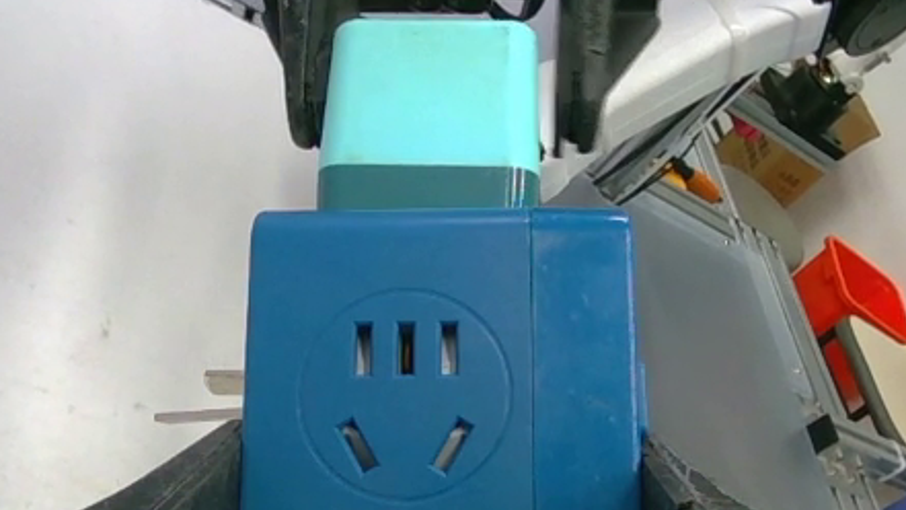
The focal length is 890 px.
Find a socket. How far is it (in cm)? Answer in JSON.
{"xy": [444, 402], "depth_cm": 13.4}
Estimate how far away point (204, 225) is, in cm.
54.3
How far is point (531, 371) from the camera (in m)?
0.13
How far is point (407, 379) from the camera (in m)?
0.13
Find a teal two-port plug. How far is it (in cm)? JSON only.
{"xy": [432, 116], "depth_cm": 16.4}
